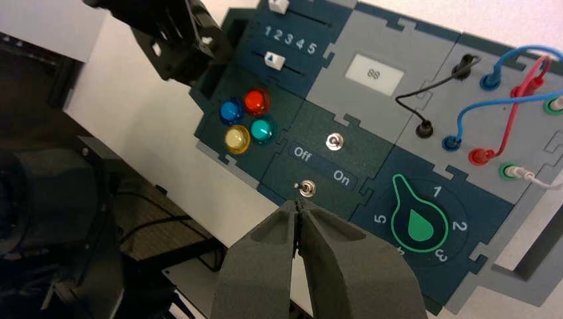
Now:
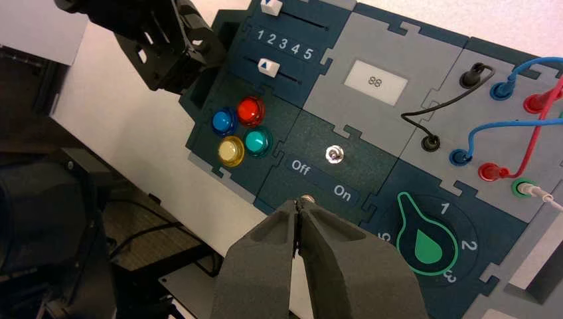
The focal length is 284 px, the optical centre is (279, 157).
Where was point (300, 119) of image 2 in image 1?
[303, 109]
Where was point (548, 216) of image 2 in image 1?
[533, 198]
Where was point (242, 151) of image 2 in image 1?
[248, 139]
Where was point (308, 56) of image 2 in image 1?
[311, 50]
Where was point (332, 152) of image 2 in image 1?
[332, 139]
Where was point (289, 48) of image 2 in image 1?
[294, 43]
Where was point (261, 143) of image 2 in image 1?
[266, 131]
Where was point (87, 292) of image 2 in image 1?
[95, 274]
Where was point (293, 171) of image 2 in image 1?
[295, 158]
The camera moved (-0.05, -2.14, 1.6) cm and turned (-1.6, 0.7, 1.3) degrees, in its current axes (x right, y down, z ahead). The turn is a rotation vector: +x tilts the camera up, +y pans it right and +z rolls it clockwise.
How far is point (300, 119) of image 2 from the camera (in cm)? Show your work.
Match in image 1: (303, 109)
Lens distortion: small
Without the rotation = (303, 109) rotated by (1.6, -0.7, -1.3) degrees = (298, 100)
Disparity in y = 100 - 119 = -19 px
Pixels from centre = 100 - 157 = -57 px
Depth = (focal length * move down - pixels from centre * move ahead) / disparity = (284 * (-2.14) - (-57) * 1.6) / (-19) = (-607.76 - (-91.2)) / (-19) = -516.56 / (-19) = 27.2 cm
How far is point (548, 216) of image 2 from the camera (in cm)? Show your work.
Match in image 1: (533, 198)
Lens distortion: small
Without the rotation = (533, 198) rotated by (1.6, -0.7, -1.3) degrees = (527, 184)
Disparity in y = 184 - 216 = -32 px
Pixels from centre = 184 - 157 = 27 px
Depth = (focal length * move down - pixels from centre * move ahead) / disparity = (284 * (-2.14) - 27 * 1.6) / (-32) = (-607.76 - 43.2) / (-32) = -650.96 / (-32) = 20.3 cm
